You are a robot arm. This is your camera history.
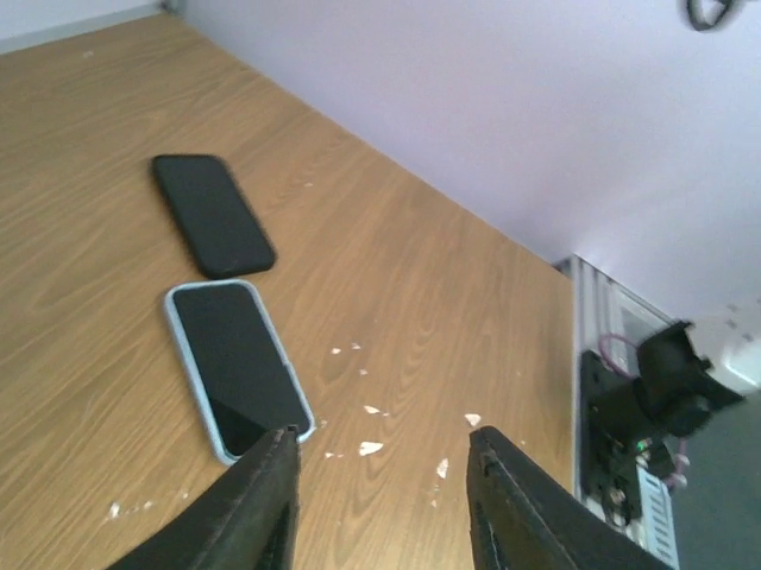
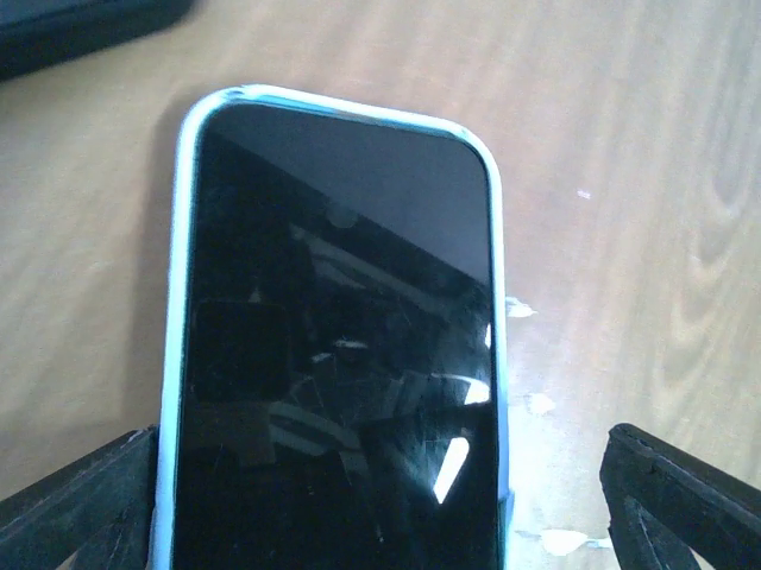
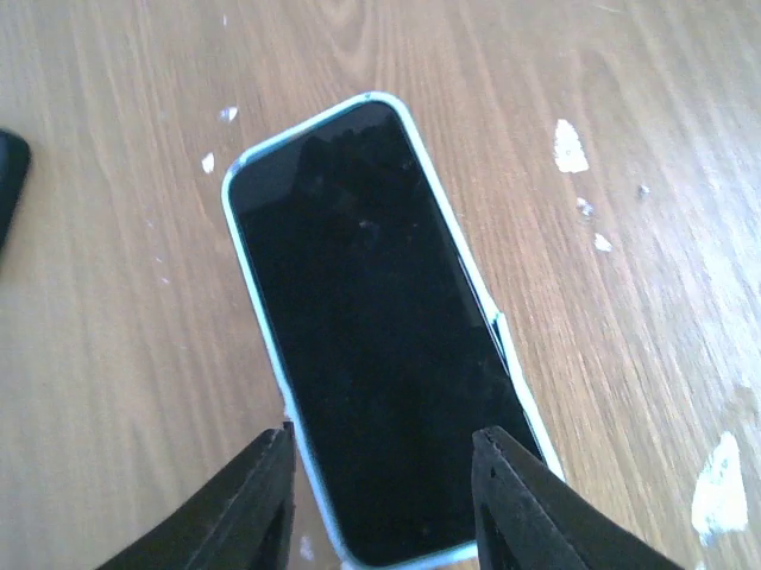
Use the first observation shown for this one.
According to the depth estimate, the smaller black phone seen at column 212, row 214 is 43.8cm from the camera.
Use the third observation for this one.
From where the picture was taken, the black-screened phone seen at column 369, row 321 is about 15.6cm away.
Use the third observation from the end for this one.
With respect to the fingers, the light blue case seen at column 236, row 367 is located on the left.
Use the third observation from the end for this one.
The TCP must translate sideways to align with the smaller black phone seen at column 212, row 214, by 15.8cm to the left.
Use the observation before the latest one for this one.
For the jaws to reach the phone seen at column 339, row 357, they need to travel 1.0cm to the left, 1.3cm up and 1.7cm forward.
